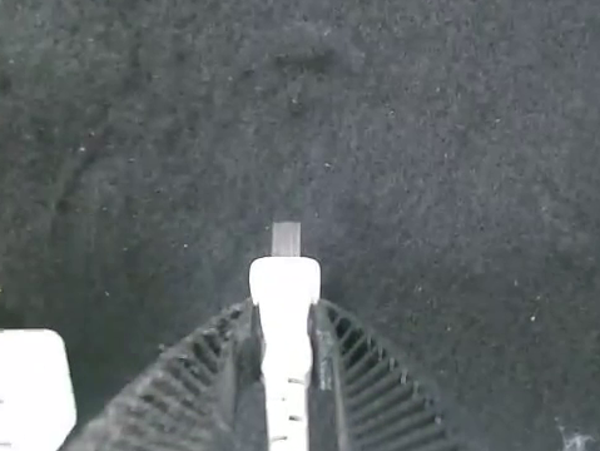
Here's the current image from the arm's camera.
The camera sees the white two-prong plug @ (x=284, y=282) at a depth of 4.9 inches.
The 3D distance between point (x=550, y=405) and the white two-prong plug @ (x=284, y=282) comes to 3.3 inches.
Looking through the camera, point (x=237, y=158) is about 6.1 inches away.
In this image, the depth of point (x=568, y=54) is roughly 6.1 inches.
